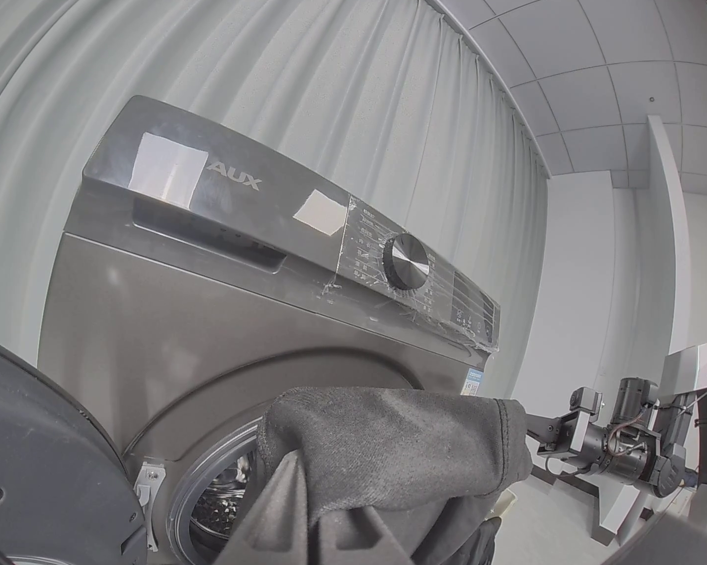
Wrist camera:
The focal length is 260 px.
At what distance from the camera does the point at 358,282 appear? 9.5 inches.
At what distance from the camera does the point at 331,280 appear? 9.0 inches.
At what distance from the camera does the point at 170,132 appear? 5.9 inches.
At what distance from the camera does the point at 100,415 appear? 4.7 inches.
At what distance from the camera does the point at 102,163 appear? 4.6 inches.
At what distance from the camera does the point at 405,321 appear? 11.5 inches.
